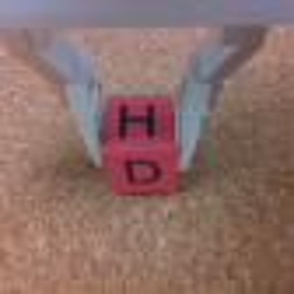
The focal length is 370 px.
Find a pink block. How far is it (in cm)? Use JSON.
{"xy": [138, 148], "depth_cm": 17.2}
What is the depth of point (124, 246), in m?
0.175
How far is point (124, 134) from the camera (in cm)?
17.6
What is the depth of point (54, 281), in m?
0.168
